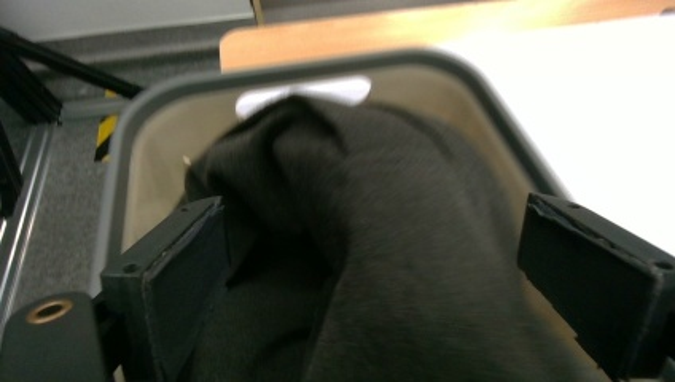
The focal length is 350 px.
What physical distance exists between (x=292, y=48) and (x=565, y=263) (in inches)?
13.38

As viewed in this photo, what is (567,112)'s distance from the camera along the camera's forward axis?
296mm

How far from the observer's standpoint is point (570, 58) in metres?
0.336

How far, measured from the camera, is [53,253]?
3.032ft

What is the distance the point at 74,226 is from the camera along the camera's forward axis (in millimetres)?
966

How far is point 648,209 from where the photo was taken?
0.246 m

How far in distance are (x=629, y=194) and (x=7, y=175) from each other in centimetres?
132.6

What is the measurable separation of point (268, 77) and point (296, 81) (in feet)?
0.055

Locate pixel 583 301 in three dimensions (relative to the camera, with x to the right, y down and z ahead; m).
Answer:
(0.053, 0.024, 0.074)

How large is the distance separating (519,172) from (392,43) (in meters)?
0.244

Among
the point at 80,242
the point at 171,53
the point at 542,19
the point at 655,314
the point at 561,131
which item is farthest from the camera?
the point at 171,53

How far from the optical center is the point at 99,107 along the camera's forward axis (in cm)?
117.4

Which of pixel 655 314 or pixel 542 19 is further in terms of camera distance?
pixel 542 19

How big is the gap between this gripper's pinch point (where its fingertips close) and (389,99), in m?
0.132

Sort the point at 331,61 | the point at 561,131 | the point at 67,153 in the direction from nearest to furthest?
the point at 331,61
the point at 561,131
the point at 67,153

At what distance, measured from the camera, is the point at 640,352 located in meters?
0.062

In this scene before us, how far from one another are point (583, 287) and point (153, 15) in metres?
1.557

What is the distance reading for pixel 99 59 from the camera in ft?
4.058

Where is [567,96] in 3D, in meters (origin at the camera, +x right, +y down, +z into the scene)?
(0.206, -0.085, 0.307)

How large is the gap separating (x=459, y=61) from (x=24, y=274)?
1.166 m

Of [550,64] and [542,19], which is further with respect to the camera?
[542,19]

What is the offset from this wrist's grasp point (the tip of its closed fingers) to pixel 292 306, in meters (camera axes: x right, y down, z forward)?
(-0.036, 0.059, 0.087)

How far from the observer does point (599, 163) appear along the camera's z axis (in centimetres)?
26.8

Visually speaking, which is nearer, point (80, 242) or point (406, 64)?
point (406, 64)

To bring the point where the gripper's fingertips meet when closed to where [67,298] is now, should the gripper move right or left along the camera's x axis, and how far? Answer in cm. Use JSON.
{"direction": "left", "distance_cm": 5.6}

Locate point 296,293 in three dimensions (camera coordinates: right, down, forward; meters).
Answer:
(-0.024, 0.061, 0.205)

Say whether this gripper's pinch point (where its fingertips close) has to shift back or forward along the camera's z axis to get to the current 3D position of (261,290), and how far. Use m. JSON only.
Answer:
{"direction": "forward", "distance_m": 0.090}
